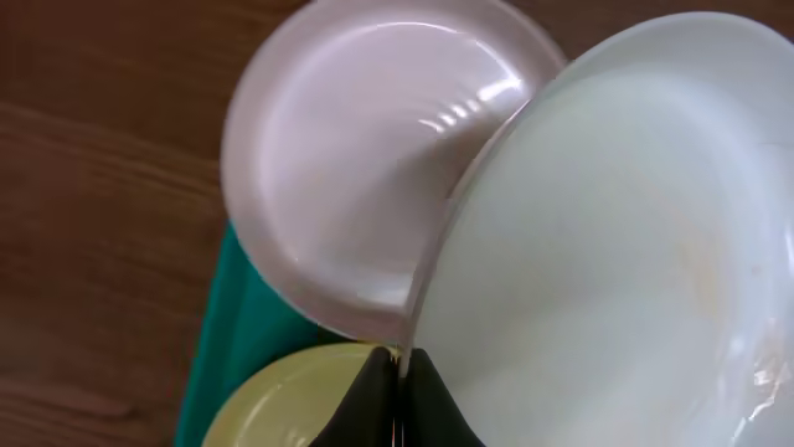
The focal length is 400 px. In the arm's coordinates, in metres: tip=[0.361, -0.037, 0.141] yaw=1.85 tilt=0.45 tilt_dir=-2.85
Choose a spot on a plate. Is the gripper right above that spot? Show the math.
Plate: at (385, 82)
Spot straight below the gripper: (399, 280)
Error right in the image ≈ -0.008 m
Error up in the image ≈ 0.109 m
Image right, in the arm's axes = (cos(yaw), sin(yaw)) = (cos(1.85), sin(1.85)) = (-0.276, 0.961)
Image up, in the arm's axes = (-sin(yaw), cos(yaw)) = (-0.961, -0.276)
Move = error right × image right + error up × image up = -0.008 × (-0.276, 0.961) + 0.109 × (-0.961, -0.276) = (-0.103, -0.038) m
Target = tip + move = (0.361, -0.037) + (-0.103, -0.038) = (0.258, -0.075) m
Length of the move = √((-0.103)² + (-0.038)²) = 0.110 m
Lined up (within 0.02 m)? 0.110 ≥ 0.02, so no
